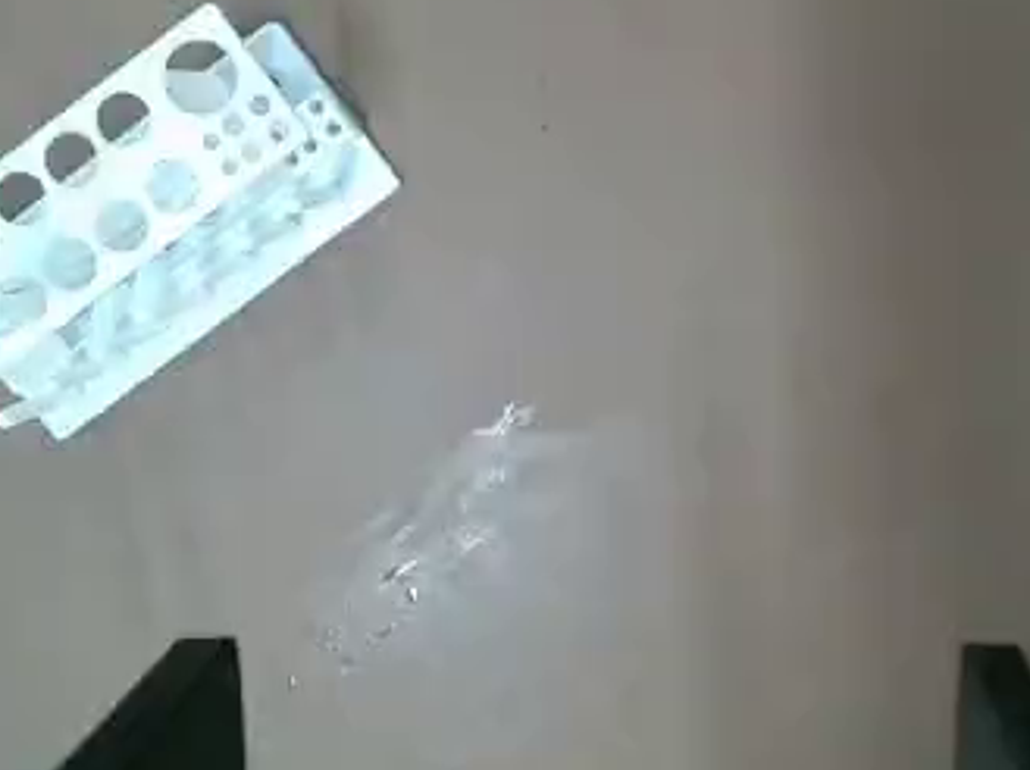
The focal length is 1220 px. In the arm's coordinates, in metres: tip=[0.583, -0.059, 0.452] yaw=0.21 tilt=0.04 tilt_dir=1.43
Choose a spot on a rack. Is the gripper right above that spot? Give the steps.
Rack: at (101, 267)
Spot straight below the gripper: (658, 290)
Gap right in the image ≈ -0.231 m
Gap up in the image ≈ 0.021 m
Image right, in the arm's axes = (cos(yaw), sin(yaw)) = (cos(0.21), sin(0.21)) = (0.978, 0.208)
Image up, in the arm's axes = (-sin(yaw), cos(yaw)) = (-0.208, 0.978)
Move = gap right * image right + gap up * image up = -0.231 * (0.978, 0.208) + 0.021 * (-0.208, 0.978) = (-0.230, -0.028) m
New position = tip + move = (0.583, -0.059) + (-0.230, -0.028) = (0.353, -0.087) m
Length of the move = sqrt((-0.230)^2 + (-0.028)^2) = 0.232 m
Lined up (within 0.02 m)? 0.232 >= 0.02, so no
